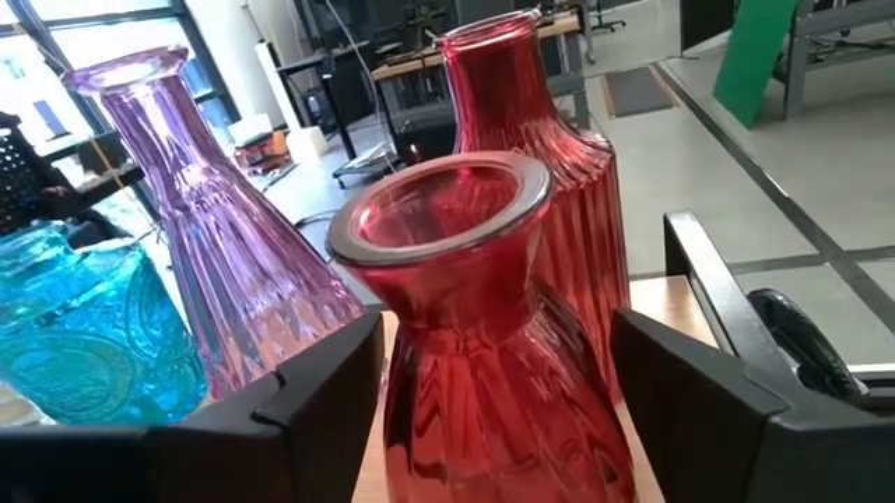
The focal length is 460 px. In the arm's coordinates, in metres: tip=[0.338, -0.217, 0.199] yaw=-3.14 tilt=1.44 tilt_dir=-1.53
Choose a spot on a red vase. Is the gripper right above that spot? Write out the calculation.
Red vase: pixel (481, 348)
Going straight down, the gripper lands at: (500, 329)
Error right in the image ≈ -0.002 m
Error up in the image ≈ -0.023 m
Image right, in the arm's axes = (cos(yaw), sin(yaw)) = (cos(-3.14), sin(-3.14)) = (-1.000, -0.002)
Image up, in the arm's axes = (-sin(yaw), cos(yaw)) = (0.002, -1.000)
Move = error right * image right + error up * image up = -0.002 * (-1.000, -0.002) + (-0.023) * (0.002, -1.000) = (0.002, 0.023) m
New position = tip + move = (0.338, -0.217) + (0.002, 0.023) = (0.340, -0.194) m
Length of the move = sqrt(0.002^2 + 0.023^2) = 0.023 m
Lined up (within 0.02 m)? 0.023 >= 0.02, so no
